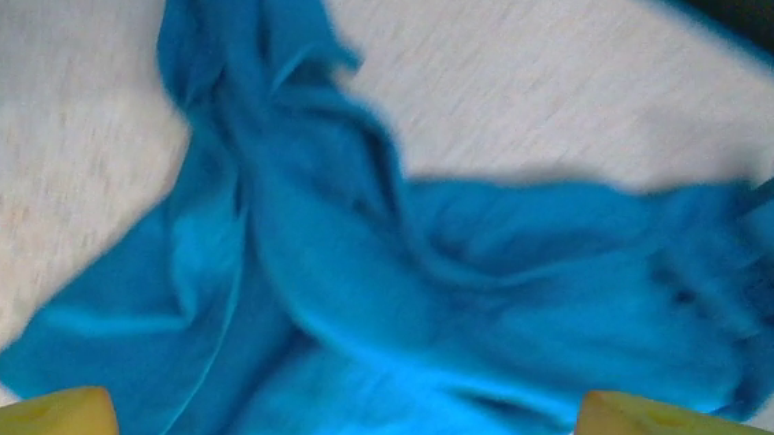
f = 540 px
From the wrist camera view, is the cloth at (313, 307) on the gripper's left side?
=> yes
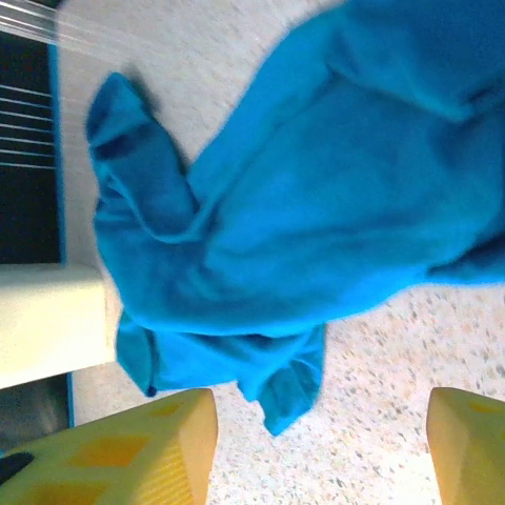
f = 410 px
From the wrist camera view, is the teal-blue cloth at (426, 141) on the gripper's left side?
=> no
